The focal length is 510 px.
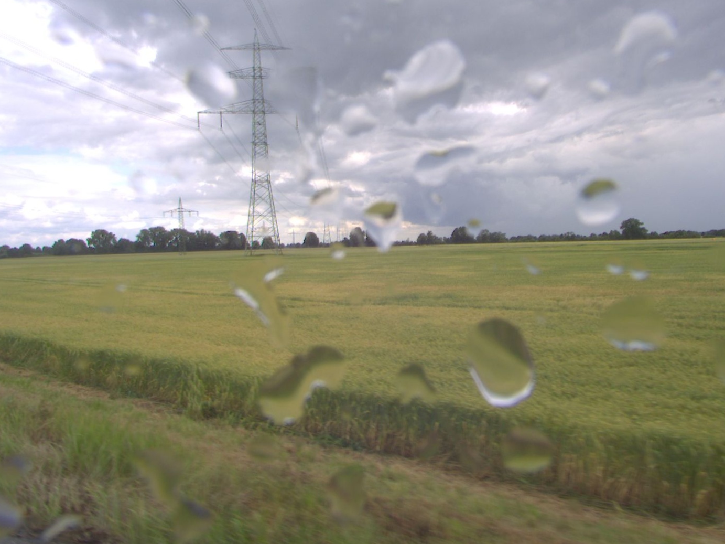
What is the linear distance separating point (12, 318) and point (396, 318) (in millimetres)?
13289

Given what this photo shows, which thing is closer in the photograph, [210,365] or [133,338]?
[210,365]

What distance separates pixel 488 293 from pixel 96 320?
1673 centimetres

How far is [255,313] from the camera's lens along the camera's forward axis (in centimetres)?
1850

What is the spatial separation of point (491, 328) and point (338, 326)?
437cm

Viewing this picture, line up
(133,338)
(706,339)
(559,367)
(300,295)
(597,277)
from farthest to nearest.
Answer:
(597,277)
(300,295)
(133,338)
(706,339)
(559,367)

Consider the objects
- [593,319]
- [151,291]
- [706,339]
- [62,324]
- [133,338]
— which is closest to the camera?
[706,339]

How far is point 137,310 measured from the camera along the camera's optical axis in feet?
65.7

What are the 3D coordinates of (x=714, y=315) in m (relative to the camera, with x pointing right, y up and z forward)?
(10.68, -1.26, 15.06)

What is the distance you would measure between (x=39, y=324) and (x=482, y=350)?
13.2 meters

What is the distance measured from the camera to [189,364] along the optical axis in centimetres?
944

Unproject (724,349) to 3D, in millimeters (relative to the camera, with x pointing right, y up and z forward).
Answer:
(7494, -1541, 10281)

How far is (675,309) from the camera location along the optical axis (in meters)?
16.8

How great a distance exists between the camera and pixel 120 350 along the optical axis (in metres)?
11.0

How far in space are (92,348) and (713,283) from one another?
94.0 feet

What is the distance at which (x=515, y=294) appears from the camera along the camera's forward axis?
2459 centimetres

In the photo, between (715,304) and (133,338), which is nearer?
(133,338)

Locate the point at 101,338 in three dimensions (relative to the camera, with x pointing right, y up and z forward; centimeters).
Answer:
(-635, -156, 1295)

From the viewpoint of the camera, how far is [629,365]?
30.8 ft

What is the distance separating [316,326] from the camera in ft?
50.4

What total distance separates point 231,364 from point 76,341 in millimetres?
5319

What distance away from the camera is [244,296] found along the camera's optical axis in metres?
26.9

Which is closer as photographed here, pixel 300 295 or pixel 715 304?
pixel 715 304
